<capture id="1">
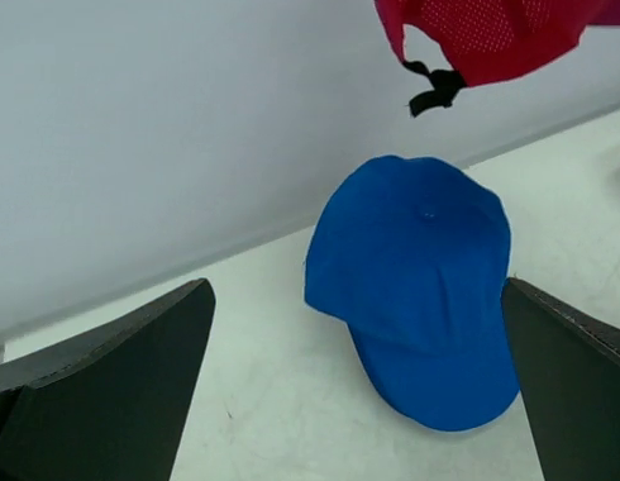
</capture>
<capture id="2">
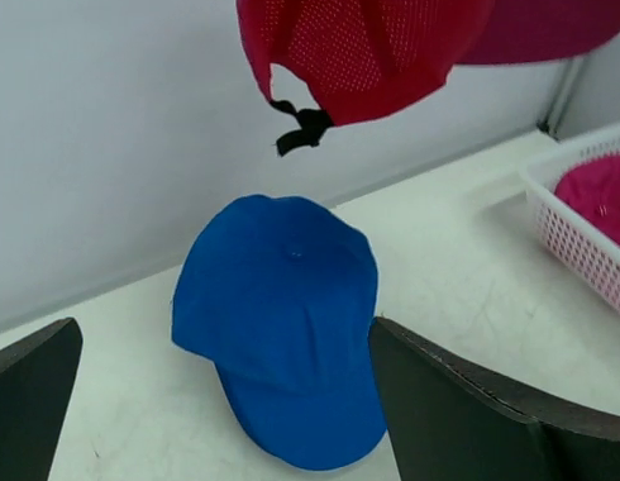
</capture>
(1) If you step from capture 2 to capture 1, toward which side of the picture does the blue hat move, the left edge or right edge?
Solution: right edge
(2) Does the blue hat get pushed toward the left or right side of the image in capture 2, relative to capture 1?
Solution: left
